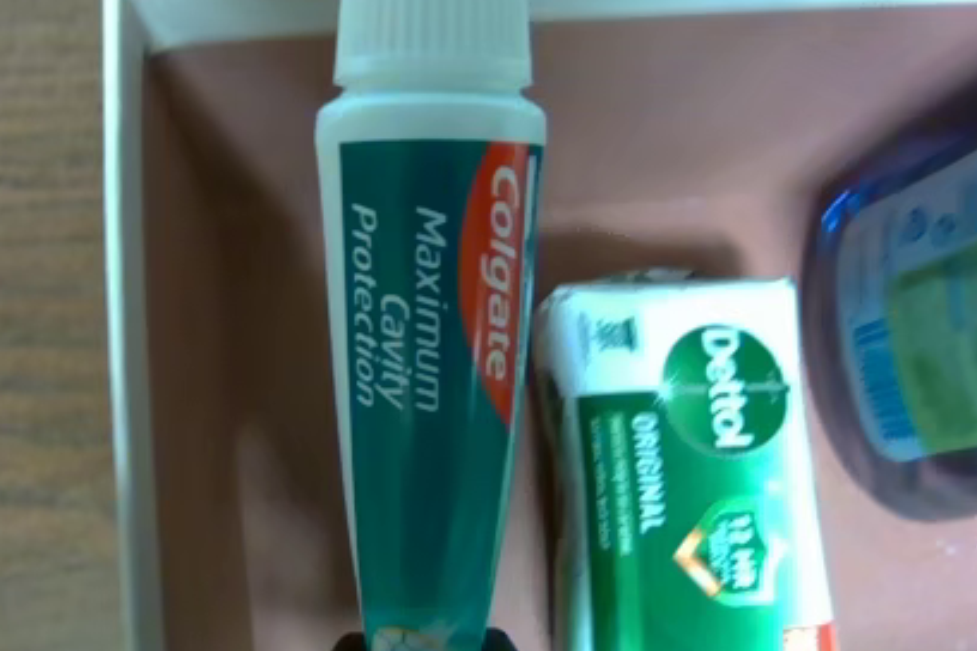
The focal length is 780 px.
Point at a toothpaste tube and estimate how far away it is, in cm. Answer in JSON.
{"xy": [432, 374], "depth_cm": 7.0}
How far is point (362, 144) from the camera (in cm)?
6.8
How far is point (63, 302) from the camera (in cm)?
18.3
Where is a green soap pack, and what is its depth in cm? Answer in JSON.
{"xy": [686, 496], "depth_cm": 15.4}
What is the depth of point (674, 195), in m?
0.191
